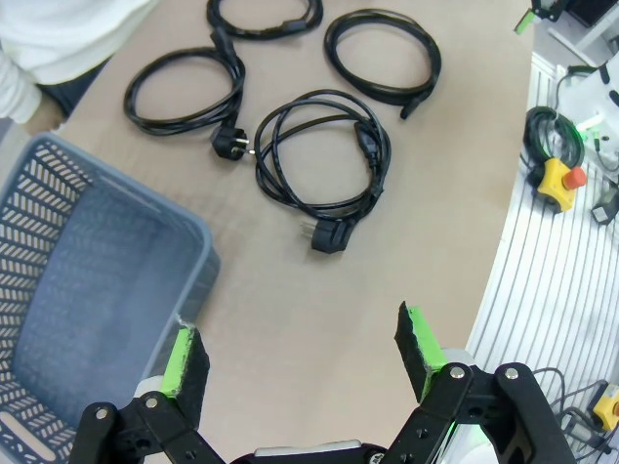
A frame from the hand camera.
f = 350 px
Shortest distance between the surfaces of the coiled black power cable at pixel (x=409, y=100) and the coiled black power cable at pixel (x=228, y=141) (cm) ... 11 centimetres
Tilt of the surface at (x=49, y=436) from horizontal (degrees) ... 90°
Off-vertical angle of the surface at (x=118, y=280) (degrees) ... 89°
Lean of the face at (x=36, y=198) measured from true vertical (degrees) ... 2°
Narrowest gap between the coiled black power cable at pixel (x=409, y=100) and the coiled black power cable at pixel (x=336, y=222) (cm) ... 1 centimetre
